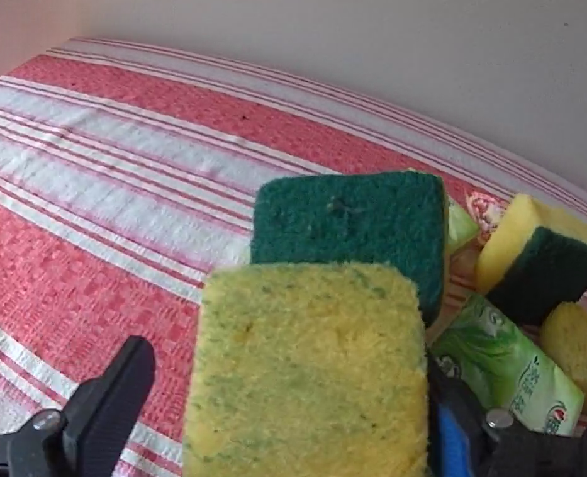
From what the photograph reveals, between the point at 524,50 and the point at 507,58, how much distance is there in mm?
19

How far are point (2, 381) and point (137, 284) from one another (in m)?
0.07

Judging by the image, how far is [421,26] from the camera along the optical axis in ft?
0.91

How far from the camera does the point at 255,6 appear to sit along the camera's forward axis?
302 millimetres

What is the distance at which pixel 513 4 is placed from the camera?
237mm

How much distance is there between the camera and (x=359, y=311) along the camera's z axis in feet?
0.29

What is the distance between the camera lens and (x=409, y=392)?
78 millimetres

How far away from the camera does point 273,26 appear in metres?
0.31

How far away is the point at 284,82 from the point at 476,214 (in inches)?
7.53

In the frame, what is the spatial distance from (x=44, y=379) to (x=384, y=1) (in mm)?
341

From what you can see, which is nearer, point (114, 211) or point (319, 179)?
point (319, 179)

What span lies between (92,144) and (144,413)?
16.6cm

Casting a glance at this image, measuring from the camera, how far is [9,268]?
0.14 metres

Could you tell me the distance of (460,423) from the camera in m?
0.07

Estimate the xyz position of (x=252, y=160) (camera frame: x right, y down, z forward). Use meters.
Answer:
(-0.024, -0.046, 0.223)

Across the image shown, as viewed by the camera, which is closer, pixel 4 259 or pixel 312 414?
pixel 312 414

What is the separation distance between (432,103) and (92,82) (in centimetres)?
29.5

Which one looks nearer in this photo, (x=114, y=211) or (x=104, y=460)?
(x=104, y=460)

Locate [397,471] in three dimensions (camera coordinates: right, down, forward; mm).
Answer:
(23, 49, 69)

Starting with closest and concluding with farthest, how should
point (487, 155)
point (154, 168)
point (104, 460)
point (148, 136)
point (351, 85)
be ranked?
point (104, 460) < point (154, 168) < point (148, 136) < point (487, 155) < point (351, 85)

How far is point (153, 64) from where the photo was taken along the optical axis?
0.980 feet

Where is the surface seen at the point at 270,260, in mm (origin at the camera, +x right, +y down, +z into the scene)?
(-8, 8, 134)

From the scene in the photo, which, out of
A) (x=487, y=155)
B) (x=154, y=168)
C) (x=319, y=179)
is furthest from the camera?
(x=487, y=155)
